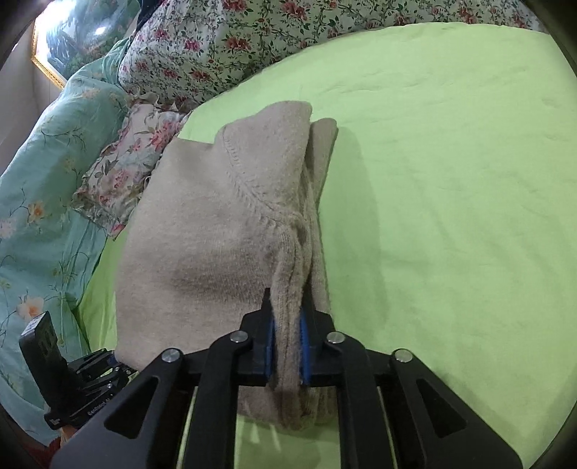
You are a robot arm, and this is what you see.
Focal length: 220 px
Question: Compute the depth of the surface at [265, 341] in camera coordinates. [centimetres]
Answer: 7.8

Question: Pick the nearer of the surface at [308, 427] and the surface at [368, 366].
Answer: surface at [368, 366]

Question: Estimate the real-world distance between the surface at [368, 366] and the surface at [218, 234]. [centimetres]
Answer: 11.4

